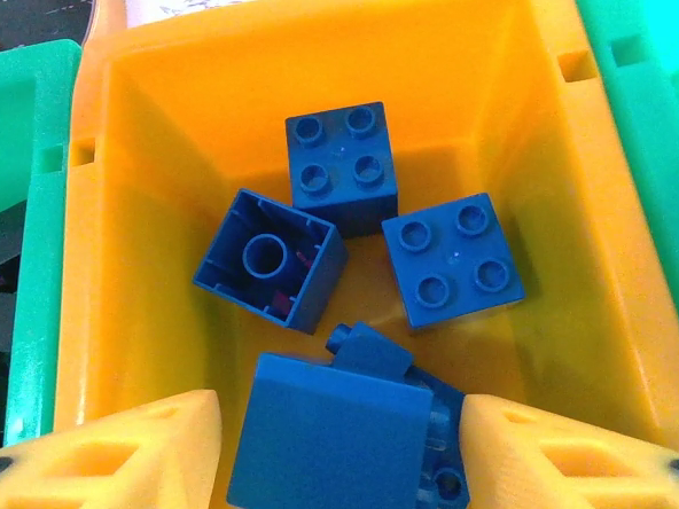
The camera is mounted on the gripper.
Tell me the horizontal and vertical moves to align the end effector with the blue lego near <275, 258>. Measure in m. Format: JSON Positive means left and up. -> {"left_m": 0.021, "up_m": 0.009}
how should u move the fingers to reach the blue brick near <340, 151> (side, height, depth)
Measure in m. Format: JSON Count left and up and forward as positive. -> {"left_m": 0.001, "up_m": 0.040, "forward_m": 0.065}
Should the end effector go left or right so it's aligned with the orange bin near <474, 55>? Format: JSON -> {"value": "right"}
How far into the scene is the blue lego near <275, 258>, counting from the camera (m)? Format: JSON -> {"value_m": 0.140}
